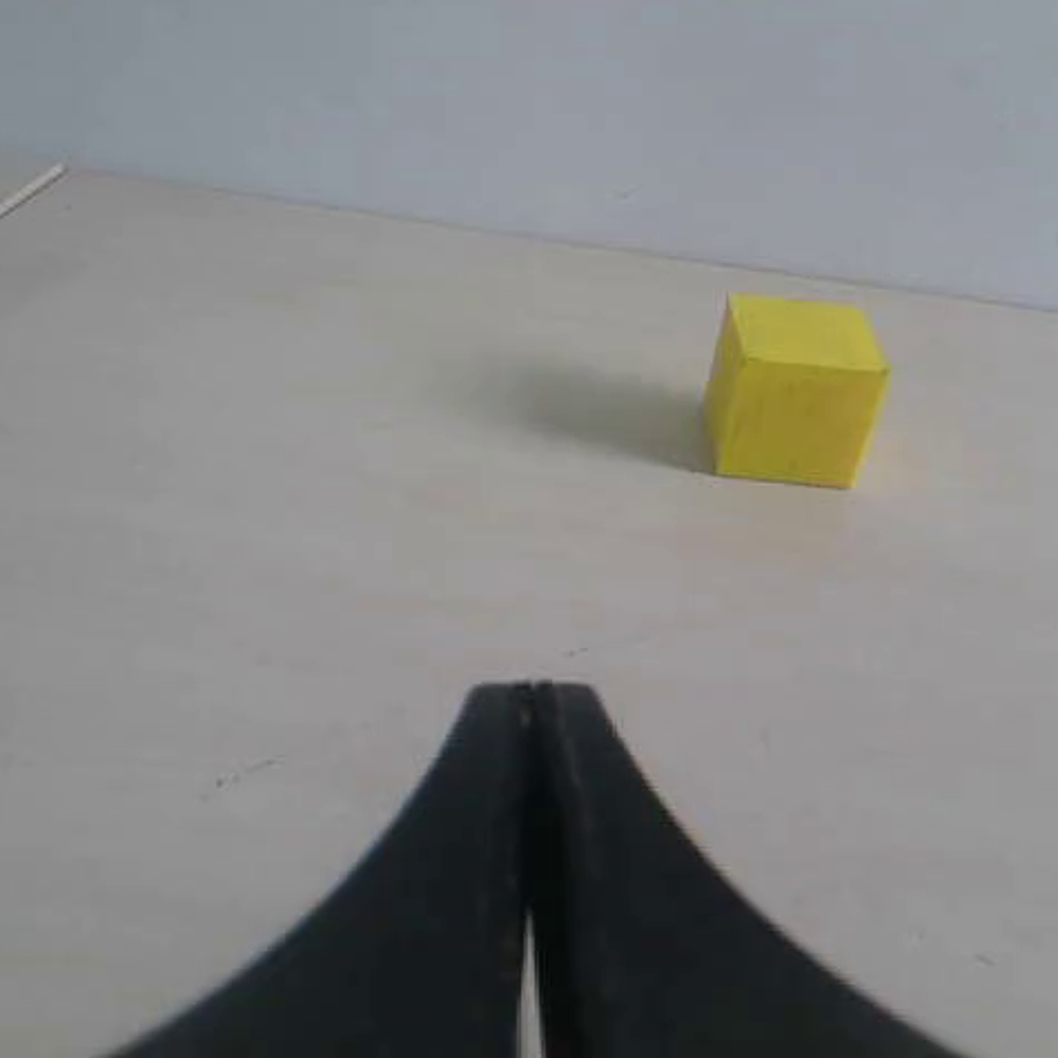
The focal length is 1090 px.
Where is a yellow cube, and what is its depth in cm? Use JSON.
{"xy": [794, 388], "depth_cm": 44.9}
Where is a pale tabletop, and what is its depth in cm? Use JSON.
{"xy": [154, 546], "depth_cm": 41.0}
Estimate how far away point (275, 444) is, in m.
0.471
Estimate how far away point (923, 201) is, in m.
0.625
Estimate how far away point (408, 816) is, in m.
0.088
